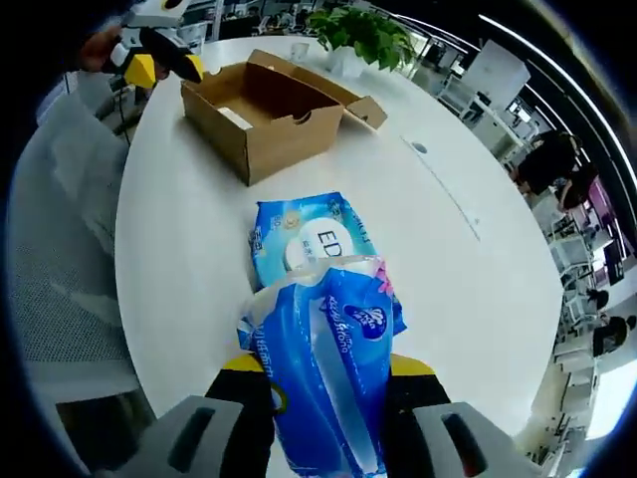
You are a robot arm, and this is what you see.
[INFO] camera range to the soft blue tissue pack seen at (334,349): 8 centimetres.
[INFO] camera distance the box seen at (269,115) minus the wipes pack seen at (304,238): 13 centimetres.
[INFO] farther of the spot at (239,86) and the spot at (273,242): The spot at (239,86).
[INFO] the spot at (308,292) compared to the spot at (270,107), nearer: The spot at (308,292).
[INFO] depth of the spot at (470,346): 24 centimetres.
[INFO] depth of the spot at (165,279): 18 centimetres.
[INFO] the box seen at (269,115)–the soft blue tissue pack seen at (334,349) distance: 41 centimetres.
